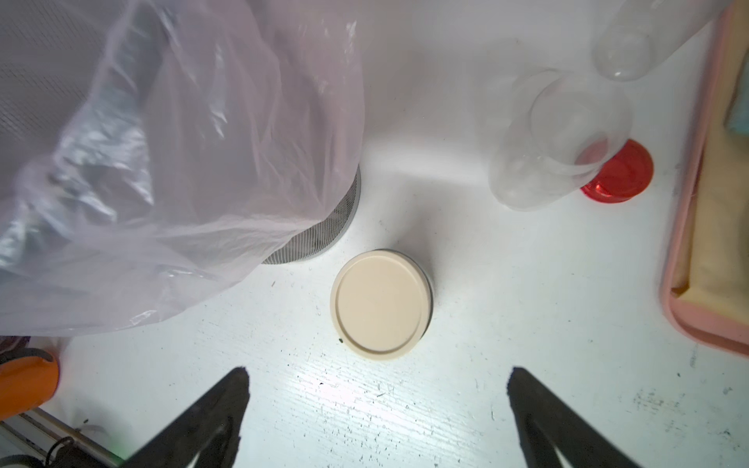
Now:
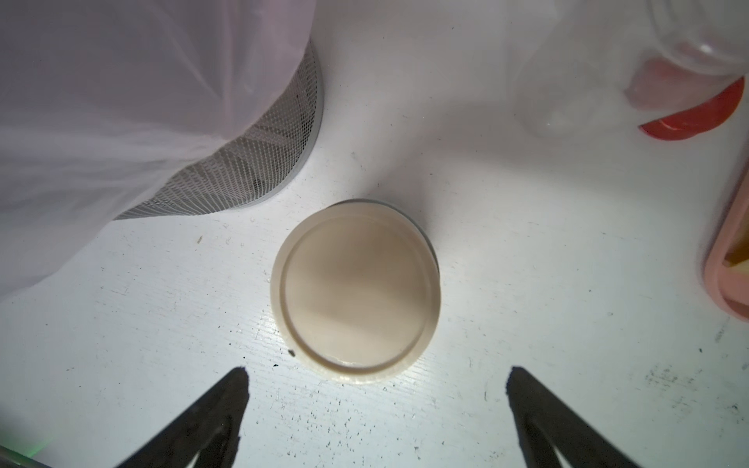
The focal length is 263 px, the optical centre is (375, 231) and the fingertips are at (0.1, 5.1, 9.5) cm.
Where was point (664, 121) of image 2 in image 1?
[598, 189]
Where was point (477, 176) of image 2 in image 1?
[470, 234]
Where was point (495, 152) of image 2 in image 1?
[481, 216]
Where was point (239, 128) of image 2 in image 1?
[326, 215]
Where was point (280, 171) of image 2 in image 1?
[333, 235]
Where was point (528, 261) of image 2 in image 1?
[515, 297]
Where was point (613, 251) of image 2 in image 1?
[583, 287]
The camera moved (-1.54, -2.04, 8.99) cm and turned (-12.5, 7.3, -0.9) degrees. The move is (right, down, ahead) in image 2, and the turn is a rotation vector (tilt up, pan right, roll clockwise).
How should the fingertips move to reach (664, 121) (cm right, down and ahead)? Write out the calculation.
In image 1: (598, 189)
Lens distortion: small
With the camera's turn undone = (598, 189) rotated by (12.5, -7.3, 0.9) degrees = (557, 137)
Parallax in x = 557 - 664 = -107 px
Pixels from centre = 557 - 375 = 182 px
Depth = (focal length * move right - pixels from centre * move ahead) / parallax = (263 * (-1.54) - 182 * 8.99) / (-107) = (-405.02 - 1636.18) / (-107) = -2041.2 / (-107) = 19.1 cm
Right of the camera ≈ 21.1 cm
Down from the camera ≈ -7.5 cm
From the fingertips = (right, down, depth) - fingertips = (21.1, -7.5, 19.1) - (0.1, 5.1, 9.5) = (21.0, -12.6, 9.6) cm
Between the fingers? no
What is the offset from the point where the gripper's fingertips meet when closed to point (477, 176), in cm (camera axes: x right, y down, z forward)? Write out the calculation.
In image 1: (470, 234)
Lens distortion: small
With the camera's turn undone = (470, 234) rotated by (12.5, -7.3, 0.9) degrees = (435, 178)
Parallax in x = 435 - 477 = -42 px
Pixels from centre = 435 - 375 = 60 px
Depth = (focal length * move right - pixels from centre * move ahead) / parallax = (263 * (-1.54) - 60 * 8.99) / (-42) = (-405.02 - 539.4) / (-42) = -944.42 / (-42) = 22.5 cm
Right of the camera ≈ 8.7 cm
Down from the camera ≈ -4.3 cm
From the fingertips = (right, down, depth) - fingertips = (8.7, -4.3, 22.5) - (0.1, 5.1, 9.5) = (8.6, -9.4, 13.0) cm
Between the fingers? no
